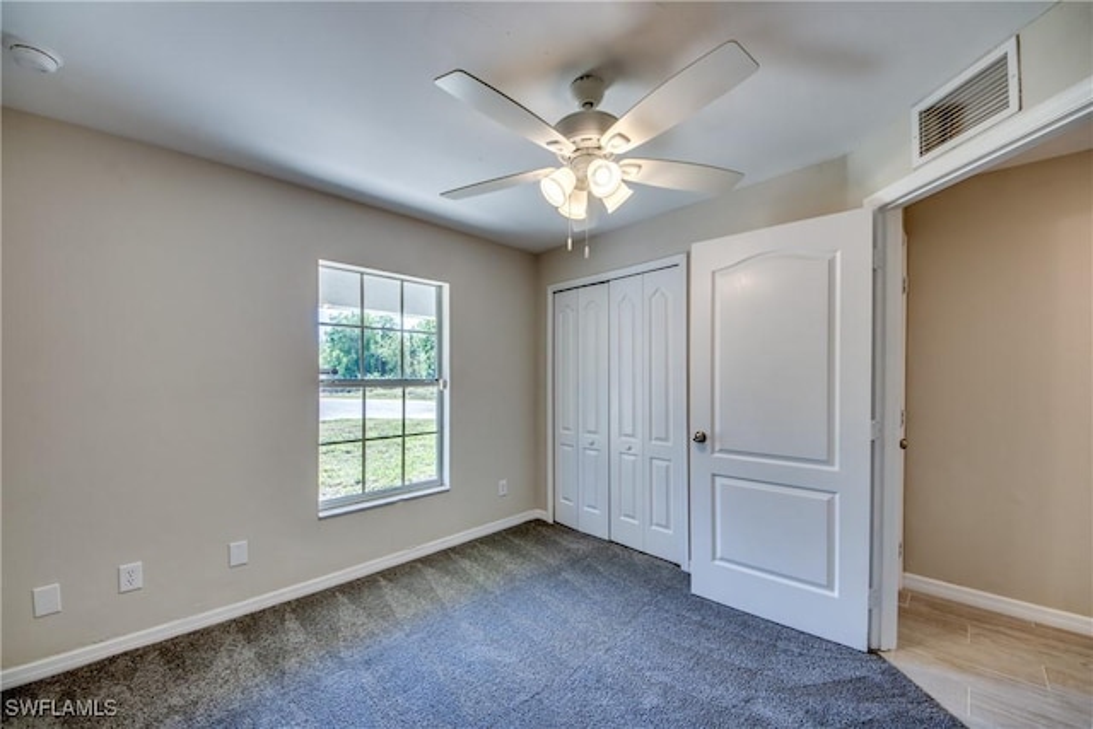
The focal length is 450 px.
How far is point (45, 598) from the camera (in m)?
1.893
